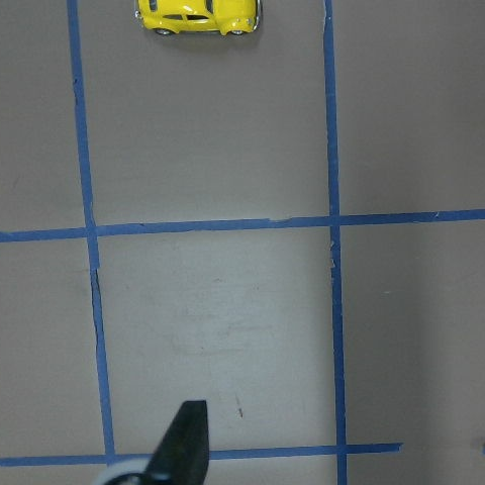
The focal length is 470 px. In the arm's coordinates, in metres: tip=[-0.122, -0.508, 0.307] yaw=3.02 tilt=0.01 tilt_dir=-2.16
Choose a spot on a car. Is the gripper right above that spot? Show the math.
Car: pixel (168, 17)
Spot straight below the gripper: (322, 271)
Error right in the image ≈ -0.137 m
Error up in the image ≈ 0.238 m
Image right, in the arm's axes = (cos(yaw), sin(yaw)) = (cos(3.02), sin(3.02)) = (-0.993, 0.121)
Image up, in the arm's axes = (-sin(yaw), cos(yaw)) = (-0.121, -0.993)
Move = error right × image right + error up × image up = -0.137 × (-0.993, 0.121) + 0.238 × (-0.121, -0.993) = (0.107, -0.253) m
New position = tip + move = (-0.122, -0.508) + (0.107, -0.253) = (-0.015, -0.761) m
Distance to move = √(0.107² + (-0.253)²) = 0.275 m
Lined up (within 0.02 m)? 0.275 ≥ 0.02, so no
